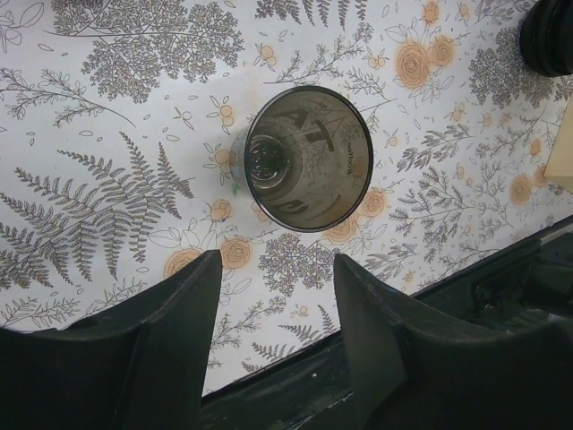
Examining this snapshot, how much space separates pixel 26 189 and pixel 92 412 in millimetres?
240

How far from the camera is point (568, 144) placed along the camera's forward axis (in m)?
0.429

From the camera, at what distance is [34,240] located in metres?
0.246

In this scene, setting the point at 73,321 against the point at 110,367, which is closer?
the point at 110,367

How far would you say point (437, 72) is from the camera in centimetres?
35.8

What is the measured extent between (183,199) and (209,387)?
16.9cm

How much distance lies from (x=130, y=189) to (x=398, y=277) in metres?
0.278

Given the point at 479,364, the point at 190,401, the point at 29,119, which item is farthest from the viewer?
the point at 29,119

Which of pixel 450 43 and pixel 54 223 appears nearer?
pixel 54 223

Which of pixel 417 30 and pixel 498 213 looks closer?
pixel 417 30

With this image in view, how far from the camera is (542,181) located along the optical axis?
17.49 inches

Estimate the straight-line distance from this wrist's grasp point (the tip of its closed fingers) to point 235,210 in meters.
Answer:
0.155

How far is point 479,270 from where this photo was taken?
420 mm

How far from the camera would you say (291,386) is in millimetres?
344

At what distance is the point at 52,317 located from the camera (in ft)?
0.842

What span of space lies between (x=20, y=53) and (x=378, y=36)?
0.288 meters

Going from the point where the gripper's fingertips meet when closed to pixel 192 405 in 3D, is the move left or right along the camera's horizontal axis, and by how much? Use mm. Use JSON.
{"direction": "left", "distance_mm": 25}

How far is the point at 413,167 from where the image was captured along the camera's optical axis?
1.191 ft

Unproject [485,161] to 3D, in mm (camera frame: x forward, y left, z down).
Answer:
(402, -238, -65)

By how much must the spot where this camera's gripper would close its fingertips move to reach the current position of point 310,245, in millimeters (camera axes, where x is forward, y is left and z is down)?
(180, -30, 8)

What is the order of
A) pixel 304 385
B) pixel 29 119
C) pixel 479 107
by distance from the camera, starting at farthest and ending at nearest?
pixel 479 107
pixel 304 385
pixel 29 119

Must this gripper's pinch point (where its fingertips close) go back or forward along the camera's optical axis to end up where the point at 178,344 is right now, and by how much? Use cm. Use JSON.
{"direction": "back", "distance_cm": 6.0}

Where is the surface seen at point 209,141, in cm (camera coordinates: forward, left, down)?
(28.2, 5.6, -6.1)

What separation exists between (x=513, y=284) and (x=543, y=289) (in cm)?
3.1

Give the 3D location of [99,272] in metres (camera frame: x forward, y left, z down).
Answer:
(0.265, 0.136, 0.041)

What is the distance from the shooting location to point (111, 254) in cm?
26.6

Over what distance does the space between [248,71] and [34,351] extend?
0.280m
